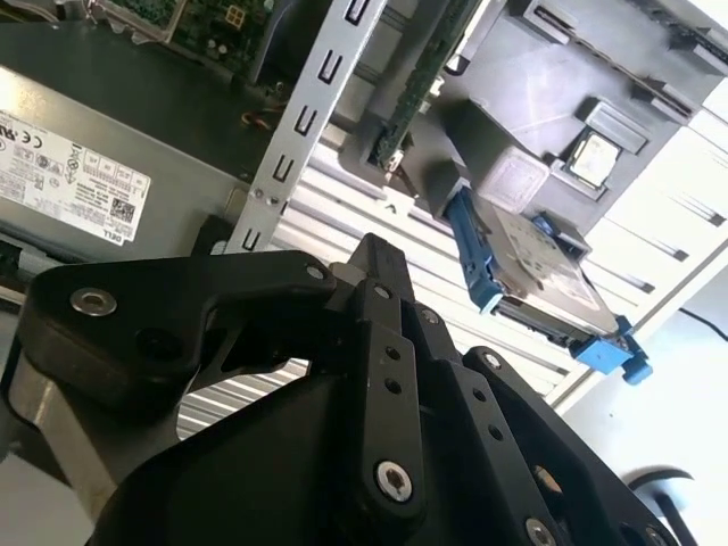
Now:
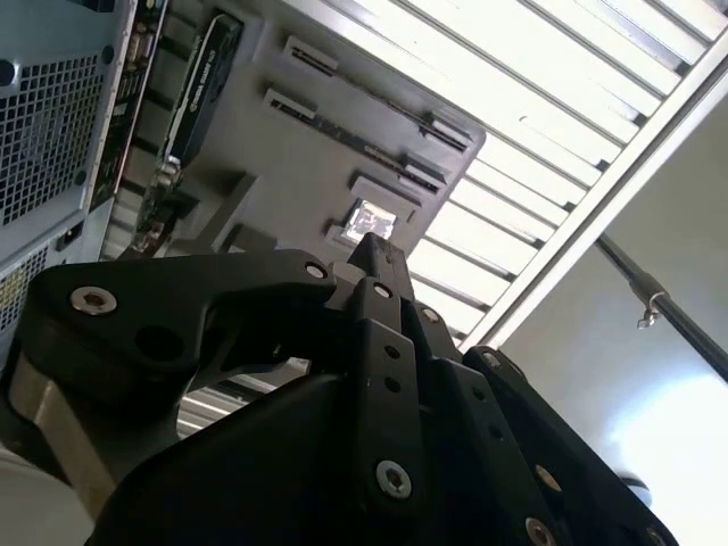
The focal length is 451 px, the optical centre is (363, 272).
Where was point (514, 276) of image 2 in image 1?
[721, 219]
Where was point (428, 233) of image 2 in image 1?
[647, 170]
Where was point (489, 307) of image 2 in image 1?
[686, 255]
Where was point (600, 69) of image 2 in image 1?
out of view
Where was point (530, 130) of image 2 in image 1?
out of view
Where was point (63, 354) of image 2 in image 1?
on the gripper
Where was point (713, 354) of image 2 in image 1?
out of view
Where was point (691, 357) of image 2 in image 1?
out of view
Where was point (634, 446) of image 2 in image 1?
[681, 433]
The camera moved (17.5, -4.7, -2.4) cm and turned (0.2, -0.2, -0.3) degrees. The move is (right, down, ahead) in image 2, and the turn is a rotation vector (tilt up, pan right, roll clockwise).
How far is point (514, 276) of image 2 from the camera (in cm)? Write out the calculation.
In image 1: (721, 219)
Lens distortion: small
Corrected for the turn = (721, 219) rotated by (-0.2, 0.2, 0.3) degrees = (724, 222)
Shift in x = 724 - 514 = 210 px
Pixels from centre = 724 - 363 = 361 px
Depth = (focal length * move right - pixels from centre * move ahead) / shift = (451 * 17.5 - 361 * (-2.4)) / 210 = (7892.5 - (-866.4)) / 210 = 8758.9 / 210 = 41.7 cm
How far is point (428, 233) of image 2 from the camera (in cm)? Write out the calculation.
In image 1: (647, 170)
Lens distortion: small
Corrected for the turn = (647, 170) rotated by (-0.2, 0.2, 0.3) degrees = (650, 173)
Shift in x = 650 - 428 = 222 px
Pixels from centre = 650 - 363 = 287 px
Depth = (focal length * move right - pixels from centre * move ahead) / shift = (451 * 17.5 - 287 * (-2.4)) / 222 = (7892.5 - (-688.8)) / 222 = 8581.3 / 222 = 38.7 cm
